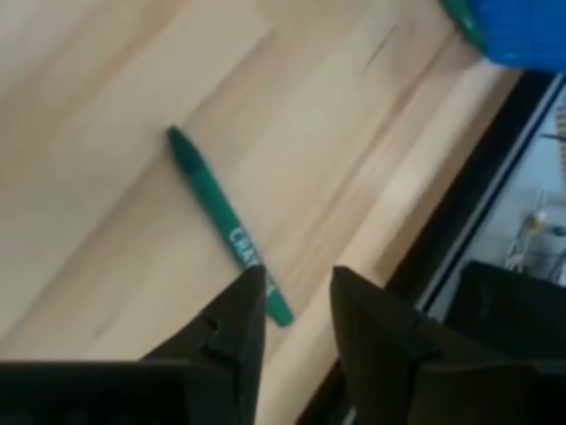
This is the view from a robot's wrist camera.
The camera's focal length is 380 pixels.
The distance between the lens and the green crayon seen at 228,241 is 13.2cm.
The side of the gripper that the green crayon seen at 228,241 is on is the left.
